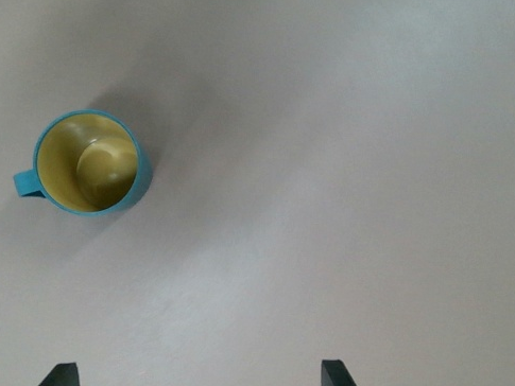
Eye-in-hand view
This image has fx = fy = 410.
lateral correction for the cup at (x=90, y=161): left
vertical end effector jog to the cup at (x=90, y=161) in wrist frame (centimeters; positive means down): -8.7
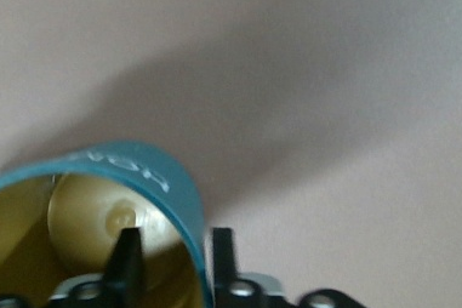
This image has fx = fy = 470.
lateral correction for the cup at (x=66, y=254): left
